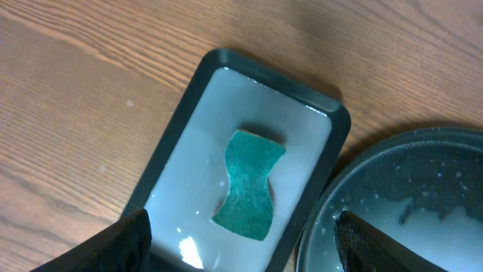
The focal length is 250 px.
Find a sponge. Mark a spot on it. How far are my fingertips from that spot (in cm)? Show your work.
Where the fingertips would meet: at (240, 223), depth ≈ 9.5 cm
Sponge: at (244, 215), depth ≈ 27.5 cm
Forward = object depth - fingertip depth = 27.5 - 9.5 = 18.0 cm
Right of the fingertips ≈ 0.2 cm
Down from the fingertips ≈ 5.5 cm
Straight-line distance = √(forward² + right² + down²) = √(18.0² + 0.2² + 5.5²) = 18.8 cm
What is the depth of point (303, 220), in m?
0.29
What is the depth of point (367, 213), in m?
0.30
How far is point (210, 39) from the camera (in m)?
0.33
